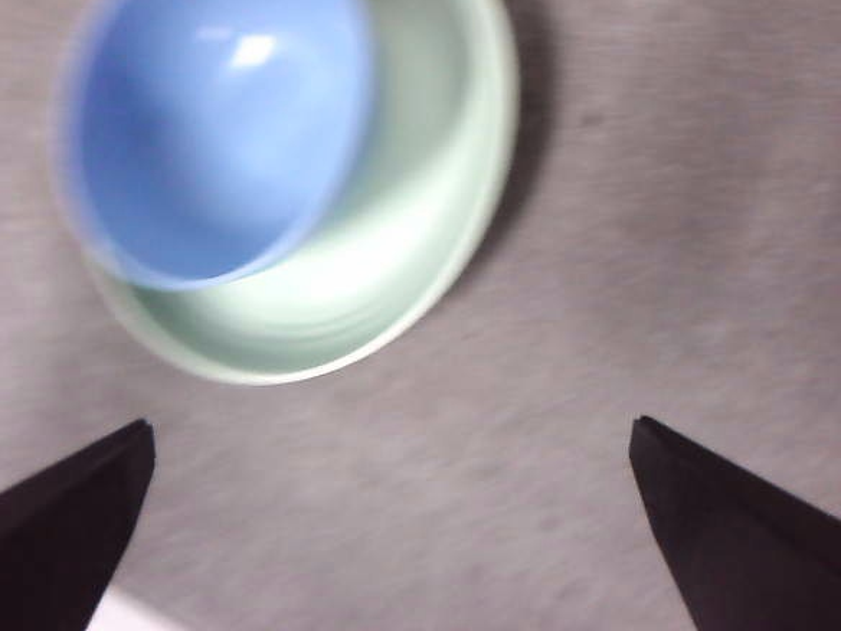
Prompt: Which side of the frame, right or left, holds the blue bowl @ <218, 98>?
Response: left

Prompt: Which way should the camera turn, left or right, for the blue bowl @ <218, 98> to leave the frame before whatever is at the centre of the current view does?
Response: right

